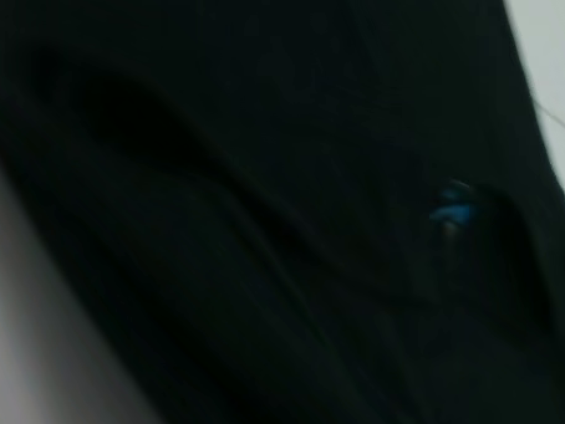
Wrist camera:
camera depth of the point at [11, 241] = 19.5 centimeters
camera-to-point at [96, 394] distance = 19.8 centimeters
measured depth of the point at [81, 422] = 19.1 centimeters
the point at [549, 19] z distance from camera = 76.1 centimeters
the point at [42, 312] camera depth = 19.5 centimeters
